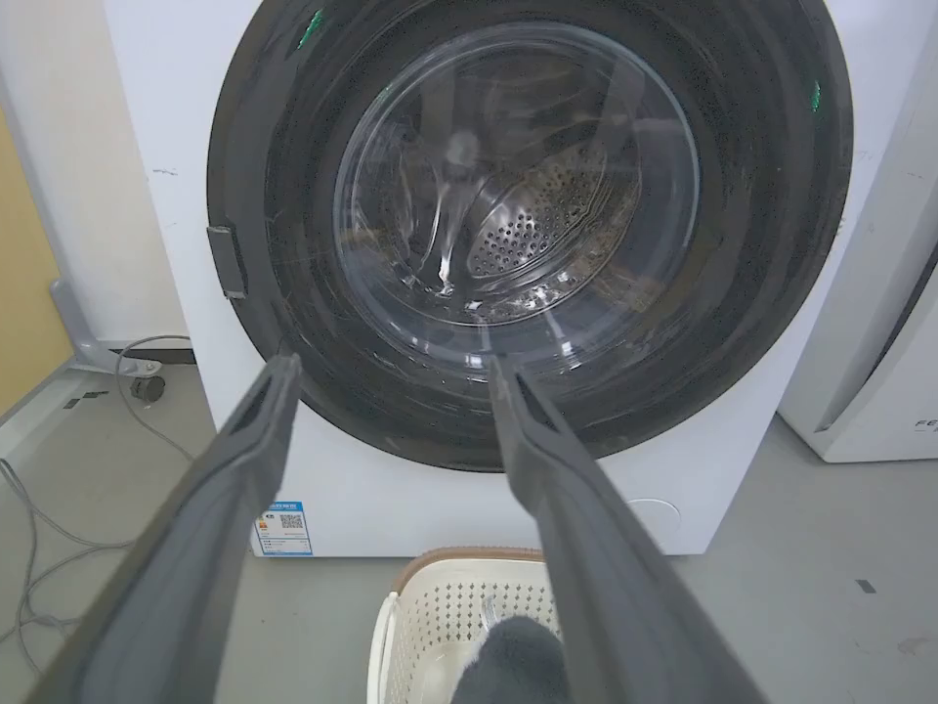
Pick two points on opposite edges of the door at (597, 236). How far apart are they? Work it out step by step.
True size ≈ 47.8 cm
Edge pixels: (208, 236), (831, 236)
Apparent size = 831 - 208 = 623 px
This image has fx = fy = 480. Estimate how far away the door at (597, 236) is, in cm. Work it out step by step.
Distance from the camera = focal length · true size / apparent size = 480 · 47.8 / 623 = 36.8 cm
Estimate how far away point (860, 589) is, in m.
0.60
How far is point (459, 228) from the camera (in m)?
0.45
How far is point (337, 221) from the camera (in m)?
0.42
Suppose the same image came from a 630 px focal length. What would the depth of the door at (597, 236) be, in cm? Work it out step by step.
Distance from the camera = focal length · true size / apparent size = 630 · 47.8 / 623 = 48.3 cm
